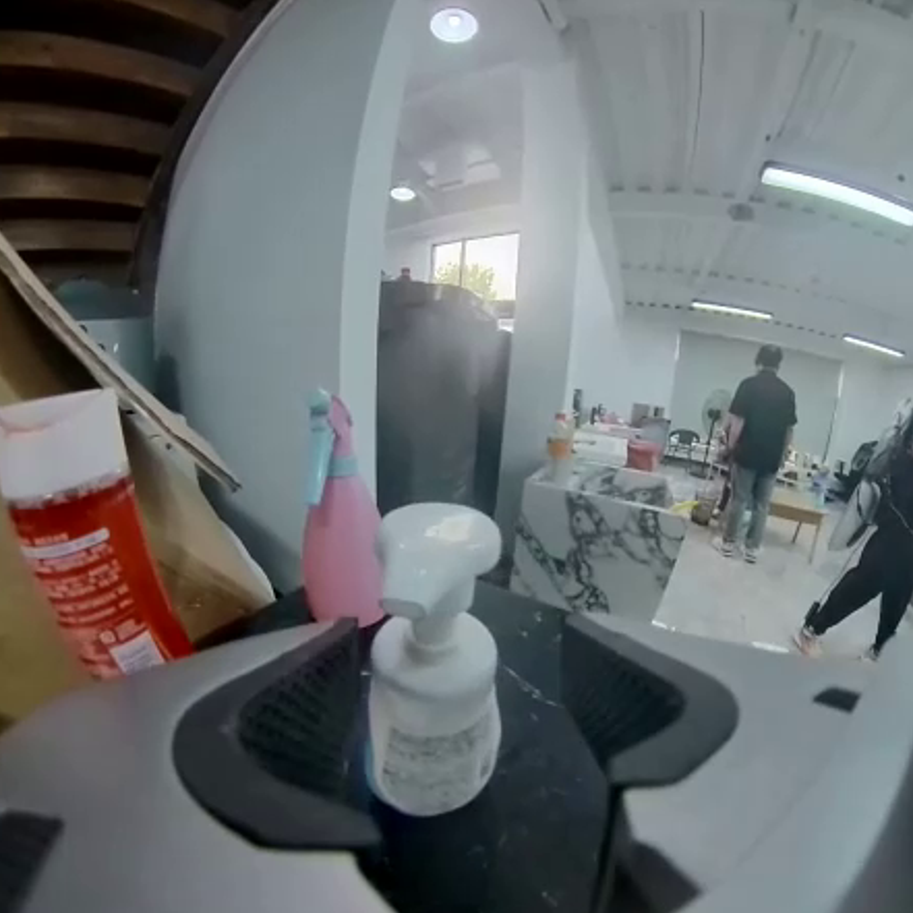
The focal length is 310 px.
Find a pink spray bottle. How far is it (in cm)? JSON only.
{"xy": [338, 537], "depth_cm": 24.2}
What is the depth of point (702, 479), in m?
4.660
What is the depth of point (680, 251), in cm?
295.1
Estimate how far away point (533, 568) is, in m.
0.950
